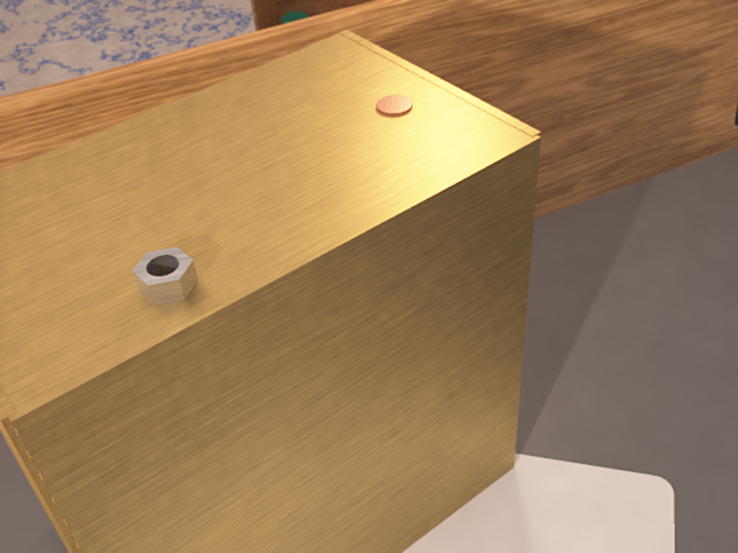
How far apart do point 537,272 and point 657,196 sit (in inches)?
7.79

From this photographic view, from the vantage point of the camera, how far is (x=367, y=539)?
0.62 m

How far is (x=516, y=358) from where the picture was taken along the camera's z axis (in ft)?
2.06

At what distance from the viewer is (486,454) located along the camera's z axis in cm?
67.6

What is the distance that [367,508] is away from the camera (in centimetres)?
60.0

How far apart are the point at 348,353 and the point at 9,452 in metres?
0.43

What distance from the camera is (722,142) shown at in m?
1.32

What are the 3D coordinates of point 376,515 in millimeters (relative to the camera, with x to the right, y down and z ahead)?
(5, 172, 614)

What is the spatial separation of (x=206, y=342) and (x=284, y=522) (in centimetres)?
17.7

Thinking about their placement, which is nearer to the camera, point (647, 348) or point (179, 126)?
point (179, 126)

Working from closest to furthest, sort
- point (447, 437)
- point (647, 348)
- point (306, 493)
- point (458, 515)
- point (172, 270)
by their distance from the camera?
point (172, 270), point (306, 493), point (447, 437), point (458, 515), point (647, 348)

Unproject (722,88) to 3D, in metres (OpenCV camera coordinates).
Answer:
(0.515, -0.275, 1.247)

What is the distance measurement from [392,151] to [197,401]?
0.18 m

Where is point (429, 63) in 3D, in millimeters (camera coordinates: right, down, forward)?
(71, -249, 1002)

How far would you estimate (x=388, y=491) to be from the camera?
0.61m

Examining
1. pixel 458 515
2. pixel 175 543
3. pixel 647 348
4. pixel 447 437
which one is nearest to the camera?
pixel 175 543

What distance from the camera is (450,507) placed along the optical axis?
0.68m

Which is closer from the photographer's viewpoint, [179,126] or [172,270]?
[172,270]

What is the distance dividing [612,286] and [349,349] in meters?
0.47

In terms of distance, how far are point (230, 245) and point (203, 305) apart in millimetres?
46

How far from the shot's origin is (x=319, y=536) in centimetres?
57.9

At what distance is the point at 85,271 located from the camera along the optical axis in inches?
17.32
